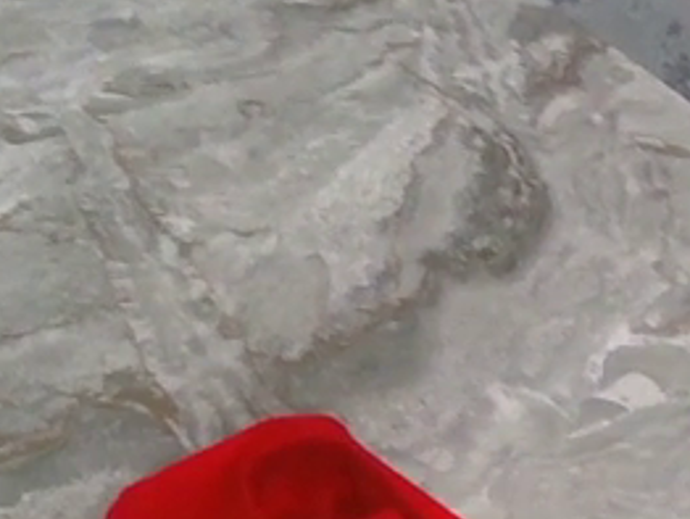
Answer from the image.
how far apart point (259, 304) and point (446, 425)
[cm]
9.6 centimetres.
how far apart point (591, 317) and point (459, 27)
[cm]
21.2 centimetres.
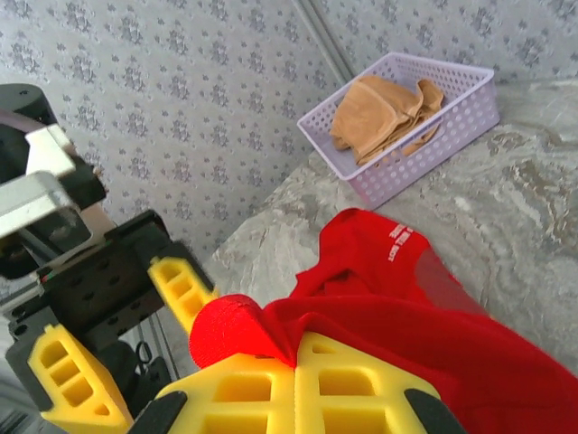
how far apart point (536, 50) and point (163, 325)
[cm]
79.7 centimetres.
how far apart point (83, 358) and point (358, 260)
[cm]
33.9 centimetres.
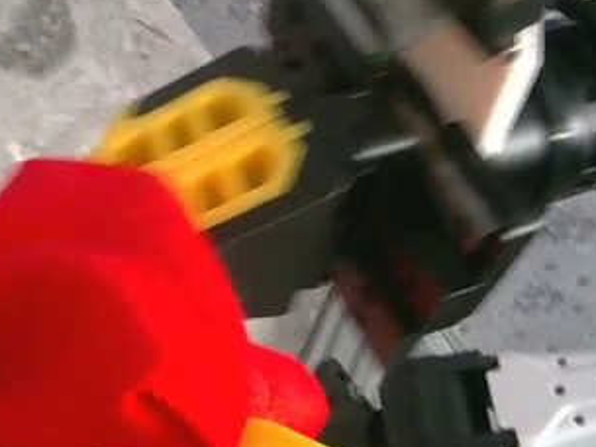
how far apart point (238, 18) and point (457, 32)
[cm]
61.4 centimetres.
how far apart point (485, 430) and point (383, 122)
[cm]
31.7 centimetres.
